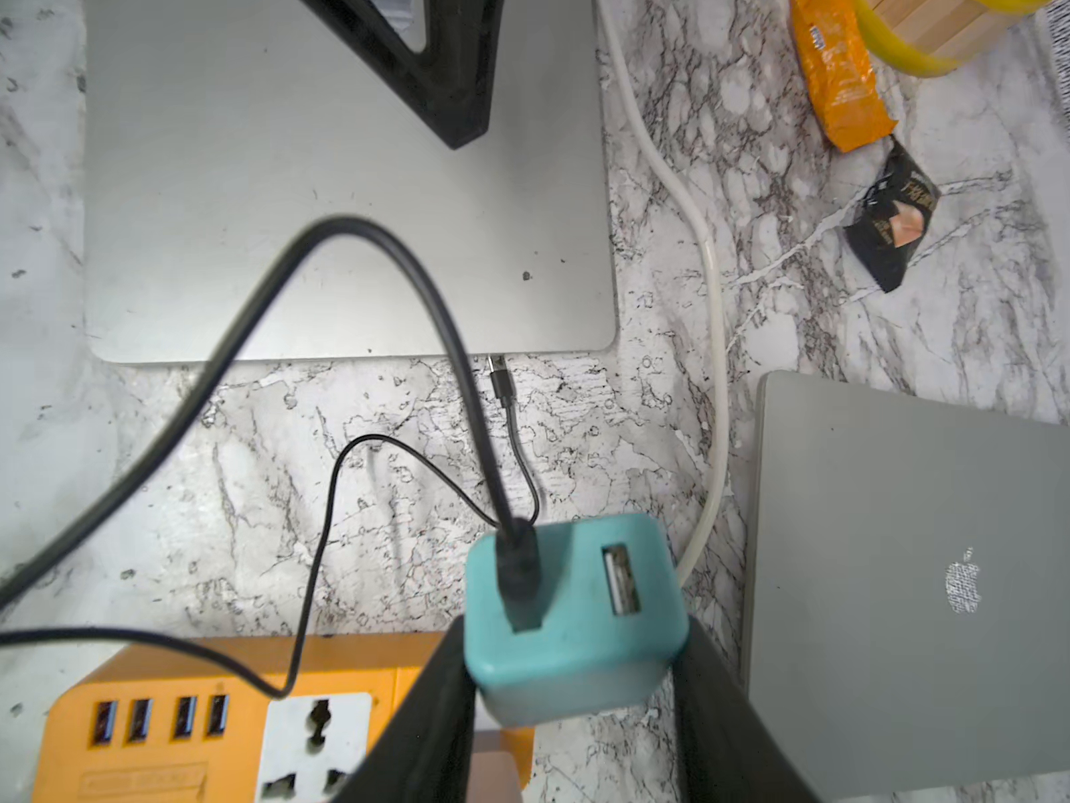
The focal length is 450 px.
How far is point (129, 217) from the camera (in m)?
0.17
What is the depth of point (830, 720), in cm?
25.4
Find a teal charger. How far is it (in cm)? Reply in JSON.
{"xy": [588, 662], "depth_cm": 7.4}
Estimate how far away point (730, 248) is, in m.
0.27
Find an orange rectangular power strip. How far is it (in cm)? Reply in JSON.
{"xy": [160, 731], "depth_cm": 14.8}
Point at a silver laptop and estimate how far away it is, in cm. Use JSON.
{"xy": [928, 609], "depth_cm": 28.1}
